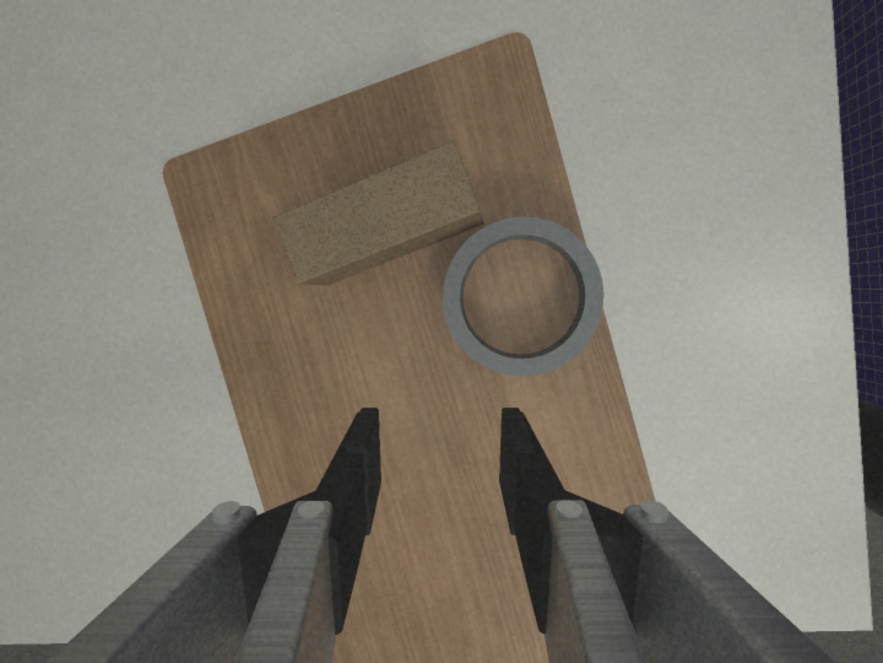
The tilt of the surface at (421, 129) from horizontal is 0°.
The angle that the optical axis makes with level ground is 81°.
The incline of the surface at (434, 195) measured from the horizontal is 0°.
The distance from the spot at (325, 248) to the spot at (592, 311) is 16cm.
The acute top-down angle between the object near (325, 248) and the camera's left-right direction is 20°.
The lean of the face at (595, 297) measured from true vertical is 90°.
